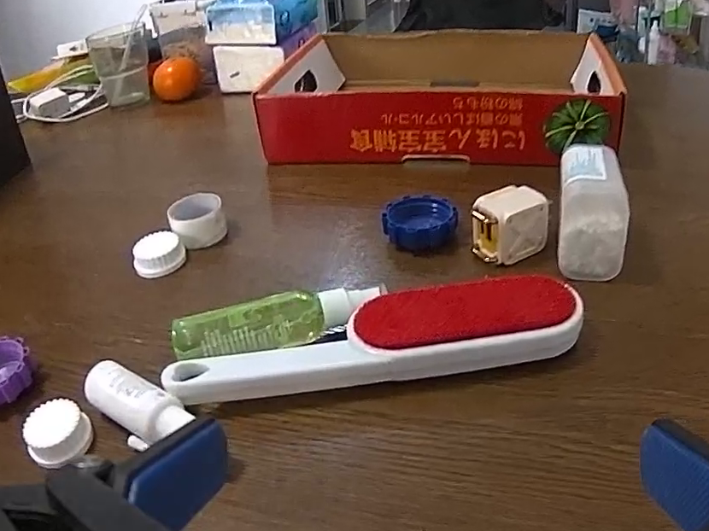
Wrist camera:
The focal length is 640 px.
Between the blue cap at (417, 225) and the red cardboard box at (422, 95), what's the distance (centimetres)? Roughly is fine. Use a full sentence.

The straight-line distance between the blue cap at (417, 225) and the red cardboard box at (422, 95) is 13 centimeters.

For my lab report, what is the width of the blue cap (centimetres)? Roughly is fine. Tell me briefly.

For the blue cap, the width is 5 centimeters.

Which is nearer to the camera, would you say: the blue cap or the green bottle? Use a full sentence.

Between the blue cap and the green bottle, the lens is nearest to the green bottle.

